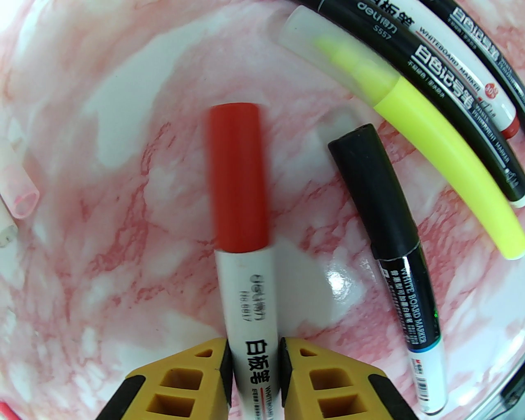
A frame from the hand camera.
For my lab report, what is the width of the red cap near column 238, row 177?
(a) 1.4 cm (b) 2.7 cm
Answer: (a)
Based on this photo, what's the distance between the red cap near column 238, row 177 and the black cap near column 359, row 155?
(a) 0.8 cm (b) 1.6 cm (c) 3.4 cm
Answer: (c)
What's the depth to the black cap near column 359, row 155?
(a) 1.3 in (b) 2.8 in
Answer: (b)
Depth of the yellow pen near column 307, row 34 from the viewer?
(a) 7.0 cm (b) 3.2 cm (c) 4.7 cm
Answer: (a)
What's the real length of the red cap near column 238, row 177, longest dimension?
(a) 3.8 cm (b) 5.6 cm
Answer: (a)
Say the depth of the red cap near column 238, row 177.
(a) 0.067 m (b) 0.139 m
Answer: (a)
